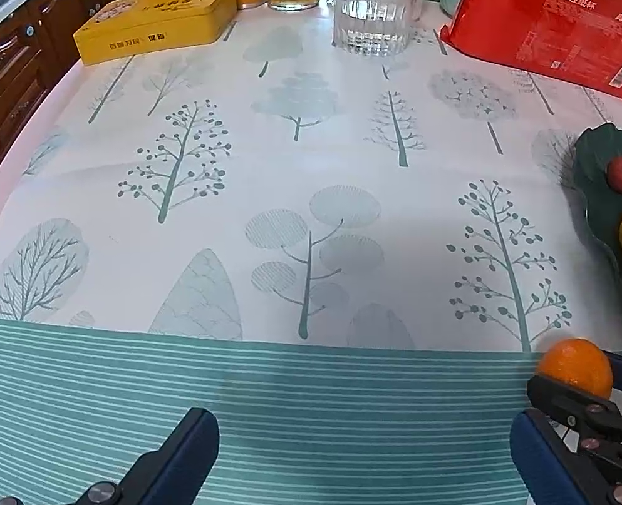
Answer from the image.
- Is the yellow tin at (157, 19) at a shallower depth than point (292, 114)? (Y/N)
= N
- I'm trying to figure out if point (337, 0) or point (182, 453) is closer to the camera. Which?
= point (182, 453)
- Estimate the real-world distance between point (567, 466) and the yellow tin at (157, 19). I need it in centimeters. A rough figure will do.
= 48
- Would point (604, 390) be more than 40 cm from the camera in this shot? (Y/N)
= N
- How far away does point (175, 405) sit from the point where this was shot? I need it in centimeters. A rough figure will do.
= 18
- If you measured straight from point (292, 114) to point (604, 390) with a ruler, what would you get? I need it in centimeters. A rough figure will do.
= 28
